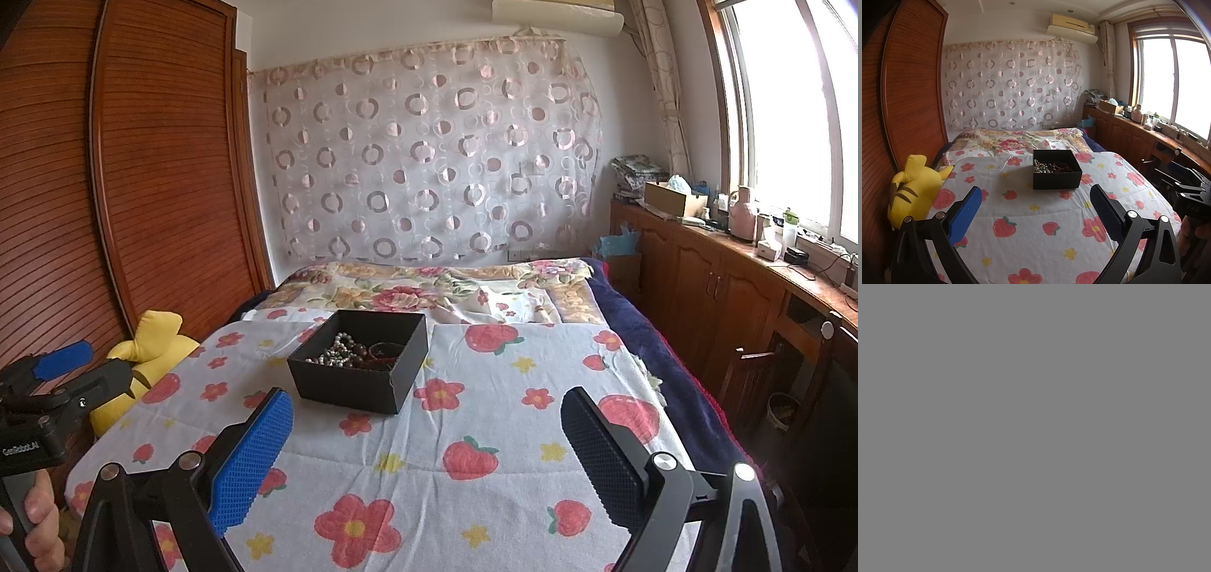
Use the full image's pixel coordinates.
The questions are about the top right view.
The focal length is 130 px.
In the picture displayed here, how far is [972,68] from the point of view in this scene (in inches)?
64.11

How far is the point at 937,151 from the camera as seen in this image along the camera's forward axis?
954mm

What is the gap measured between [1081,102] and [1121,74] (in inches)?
36.43

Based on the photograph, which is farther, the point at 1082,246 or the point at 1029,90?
the point at 1029,90

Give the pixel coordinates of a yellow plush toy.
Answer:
(913, 188)

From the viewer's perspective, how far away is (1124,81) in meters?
1.609

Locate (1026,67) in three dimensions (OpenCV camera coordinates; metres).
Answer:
(-0.160, -1.252, 1.804)

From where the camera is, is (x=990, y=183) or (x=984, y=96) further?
(x=984, y=96)

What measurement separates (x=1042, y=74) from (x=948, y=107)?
1.615 m

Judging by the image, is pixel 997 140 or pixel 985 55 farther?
pixel 985 55

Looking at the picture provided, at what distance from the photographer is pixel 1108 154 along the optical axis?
0.541 meters

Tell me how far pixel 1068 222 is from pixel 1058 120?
215.8 centimetres

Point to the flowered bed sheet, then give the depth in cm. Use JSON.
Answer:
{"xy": [1036, 218], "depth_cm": 26.3}

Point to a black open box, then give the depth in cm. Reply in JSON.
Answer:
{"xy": [1057, 176], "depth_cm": 32.8}

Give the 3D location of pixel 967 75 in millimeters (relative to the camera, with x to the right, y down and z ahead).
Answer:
(-1073, -1122, 1657)

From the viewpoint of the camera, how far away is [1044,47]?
169.2 centimetres

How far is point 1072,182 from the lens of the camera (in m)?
0.339

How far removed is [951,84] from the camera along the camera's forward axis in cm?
164.4

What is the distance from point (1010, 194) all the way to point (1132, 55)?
2.361 metres

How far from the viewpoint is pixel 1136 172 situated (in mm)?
410

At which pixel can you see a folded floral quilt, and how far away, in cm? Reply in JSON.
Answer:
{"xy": [1019, 140], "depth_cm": 132.0}
